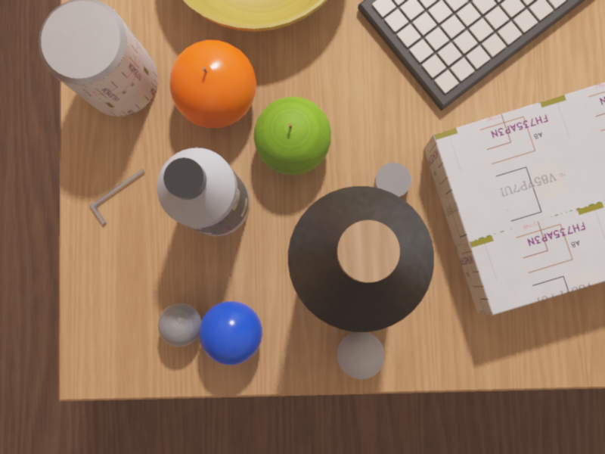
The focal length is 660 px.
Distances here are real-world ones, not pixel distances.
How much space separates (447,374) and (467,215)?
0.508 ft

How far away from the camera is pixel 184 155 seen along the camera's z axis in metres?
0.527

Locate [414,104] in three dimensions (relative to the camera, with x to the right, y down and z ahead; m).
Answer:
(0.109, -0.118, 0.642)

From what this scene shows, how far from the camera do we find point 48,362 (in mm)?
1291

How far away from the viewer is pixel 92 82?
546mm

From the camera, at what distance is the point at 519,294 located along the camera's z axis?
563 millimetres

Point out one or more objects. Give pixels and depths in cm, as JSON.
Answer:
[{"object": "bottle", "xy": [203, 192], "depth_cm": 50.7}, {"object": "ball", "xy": [231, 333], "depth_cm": 57.2}, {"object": "can", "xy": [97, 57], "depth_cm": 54.4}, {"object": "cylinder", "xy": [393, 178], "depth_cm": 61.6}]

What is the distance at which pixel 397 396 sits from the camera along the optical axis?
1.260 meters

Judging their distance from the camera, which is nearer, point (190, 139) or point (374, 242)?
point (374, 242)

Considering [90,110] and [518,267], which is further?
[90,110]

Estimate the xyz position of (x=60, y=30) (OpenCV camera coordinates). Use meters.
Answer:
(-0.200, -0.162, 0.547)

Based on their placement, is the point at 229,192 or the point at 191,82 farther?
the point at 191,82

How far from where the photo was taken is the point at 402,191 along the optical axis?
0.614m

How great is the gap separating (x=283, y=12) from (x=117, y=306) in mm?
325

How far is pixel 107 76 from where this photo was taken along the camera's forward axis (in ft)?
1.797

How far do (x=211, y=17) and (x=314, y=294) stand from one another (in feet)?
1.085

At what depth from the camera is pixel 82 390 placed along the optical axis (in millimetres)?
629

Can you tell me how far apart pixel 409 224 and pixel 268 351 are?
0.953ft
